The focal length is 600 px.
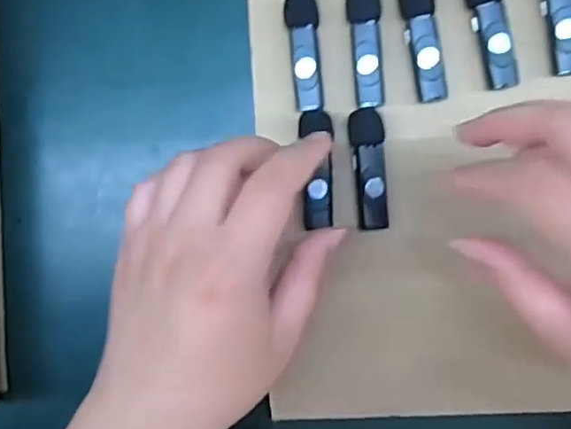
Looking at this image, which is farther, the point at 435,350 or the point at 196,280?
the point at 435,350

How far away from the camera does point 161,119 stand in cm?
34.2

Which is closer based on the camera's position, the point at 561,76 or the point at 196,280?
the point at 196,280

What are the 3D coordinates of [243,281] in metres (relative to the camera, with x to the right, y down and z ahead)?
(-0.017, 0.025, 0.235)

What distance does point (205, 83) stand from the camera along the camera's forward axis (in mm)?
340

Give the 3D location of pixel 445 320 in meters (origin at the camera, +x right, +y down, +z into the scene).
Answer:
(0.093, 0.061, 0.372)

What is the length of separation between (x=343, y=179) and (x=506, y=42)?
4.36 inches

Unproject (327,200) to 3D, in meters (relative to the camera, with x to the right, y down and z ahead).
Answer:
(0.022, -0.008, 0.328)

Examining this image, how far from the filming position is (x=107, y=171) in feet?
1.136

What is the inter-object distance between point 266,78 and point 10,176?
0.165 meters

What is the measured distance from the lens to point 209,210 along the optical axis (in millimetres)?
243

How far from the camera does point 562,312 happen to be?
0.240m

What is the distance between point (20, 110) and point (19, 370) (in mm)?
154

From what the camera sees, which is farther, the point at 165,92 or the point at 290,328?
the point at 165,92

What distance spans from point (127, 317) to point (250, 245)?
65 millimetres

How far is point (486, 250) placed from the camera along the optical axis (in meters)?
0.254

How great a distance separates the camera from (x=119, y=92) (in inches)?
13.60

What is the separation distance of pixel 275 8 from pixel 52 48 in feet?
0.441

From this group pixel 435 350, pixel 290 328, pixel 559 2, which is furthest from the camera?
pixel 435 350

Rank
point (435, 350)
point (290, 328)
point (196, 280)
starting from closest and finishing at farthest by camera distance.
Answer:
point (196, 280) → point (290, 328) → point (435, 350)

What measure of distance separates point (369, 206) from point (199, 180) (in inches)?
4.44

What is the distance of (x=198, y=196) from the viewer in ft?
0.811

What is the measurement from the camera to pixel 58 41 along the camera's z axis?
0.342 metres
